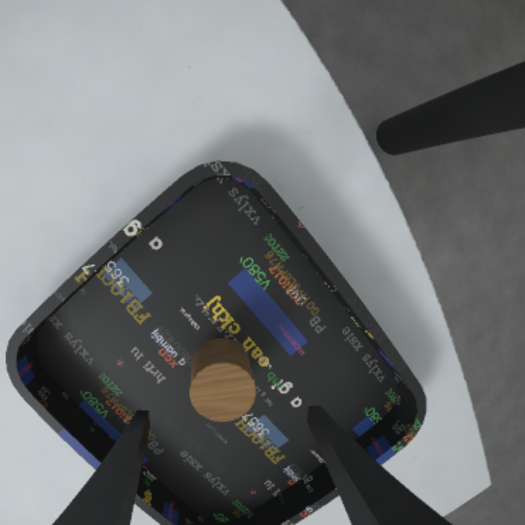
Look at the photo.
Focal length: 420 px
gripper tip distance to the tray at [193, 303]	12.0cm
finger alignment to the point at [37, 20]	12.6cm left and 21.6cm up
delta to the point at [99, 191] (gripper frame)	7.6cm left, 9.0cm up and 12.1cm forward
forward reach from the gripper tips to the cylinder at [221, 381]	7.4cm
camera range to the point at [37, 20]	23.9cm
